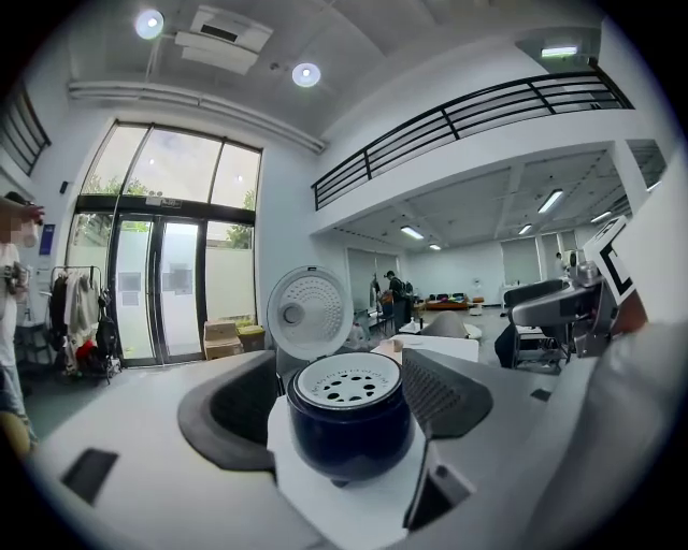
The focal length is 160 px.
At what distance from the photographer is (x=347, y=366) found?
41.7 cm

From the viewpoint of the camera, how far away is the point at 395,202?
103.73 inches

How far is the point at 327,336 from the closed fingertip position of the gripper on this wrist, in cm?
41.8

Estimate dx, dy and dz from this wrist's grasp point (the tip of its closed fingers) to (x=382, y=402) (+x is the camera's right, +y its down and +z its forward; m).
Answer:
(0.062, 0.181, 0.136)

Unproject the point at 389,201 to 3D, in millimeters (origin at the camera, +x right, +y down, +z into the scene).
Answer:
(788, -1211, 2599)

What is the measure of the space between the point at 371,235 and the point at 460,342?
16.085 ft

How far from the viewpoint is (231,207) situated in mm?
2980

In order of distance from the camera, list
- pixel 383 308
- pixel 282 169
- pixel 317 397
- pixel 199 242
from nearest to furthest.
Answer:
pixel 317 397 → pixel 199 242 → pixel 282 169 → pixel 383 308

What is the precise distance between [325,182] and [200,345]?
4.645m

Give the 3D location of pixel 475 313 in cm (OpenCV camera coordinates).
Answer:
(534.7, 164.6, 546.7)

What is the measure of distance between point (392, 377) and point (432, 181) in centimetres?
256.2

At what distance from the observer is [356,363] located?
0.420 metres

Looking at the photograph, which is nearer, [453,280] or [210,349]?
[210,349]

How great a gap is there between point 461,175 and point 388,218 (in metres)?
2.273

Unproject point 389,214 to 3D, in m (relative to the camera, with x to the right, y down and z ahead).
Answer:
(1.113, -1.400, 3.727)

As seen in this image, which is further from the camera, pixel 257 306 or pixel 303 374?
pixel 257 306

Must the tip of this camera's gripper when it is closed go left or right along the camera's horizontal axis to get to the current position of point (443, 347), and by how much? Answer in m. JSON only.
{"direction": "right", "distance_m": 0.660}

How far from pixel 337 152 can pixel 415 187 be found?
9.124ft

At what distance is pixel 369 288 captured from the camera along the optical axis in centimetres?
574.1

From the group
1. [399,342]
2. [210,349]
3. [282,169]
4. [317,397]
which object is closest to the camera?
[317,397]

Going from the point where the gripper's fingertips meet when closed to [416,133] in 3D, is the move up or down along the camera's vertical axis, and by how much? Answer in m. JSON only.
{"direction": "up", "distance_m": 2.554}

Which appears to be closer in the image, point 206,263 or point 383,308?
point 206,263

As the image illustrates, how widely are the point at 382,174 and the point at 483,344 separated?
438.9cm

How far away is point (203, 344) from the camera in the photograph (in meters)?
2.390

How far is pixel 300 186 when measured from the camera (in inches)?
157.51

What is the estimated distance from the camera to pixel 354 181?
3245 millimetres

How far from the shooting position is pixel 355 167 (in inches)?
128.54
